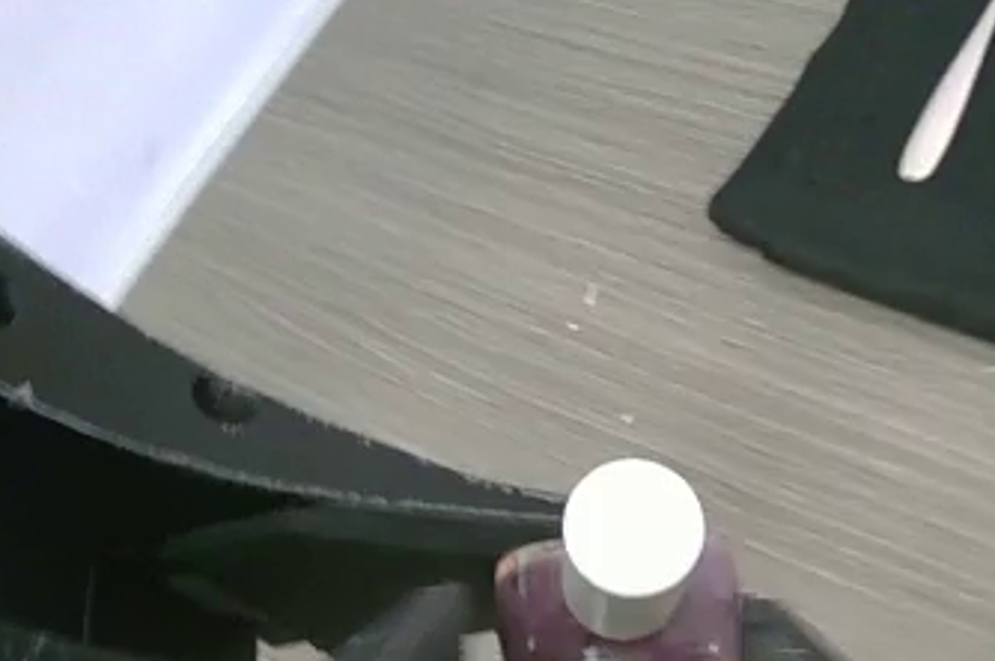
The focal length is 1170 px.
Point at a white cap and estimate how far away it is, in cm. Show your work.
Pixel: (633, 519)
Edges: (564, 549), (701, 549)
Apparent size = 701 − 564 = 137 px
Real size ≈ 1.5 cm
Distance = focal length × real size / apparent size = 1170 × 1.5 / 137 = 12.8 cm
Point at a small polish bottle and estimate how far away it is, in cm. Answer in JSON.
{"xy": [624, 602], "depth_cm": 13.4}
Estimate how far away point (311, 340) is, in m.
0.565
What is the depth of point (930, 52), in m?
0.522
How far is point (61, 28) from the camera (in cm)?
57.8
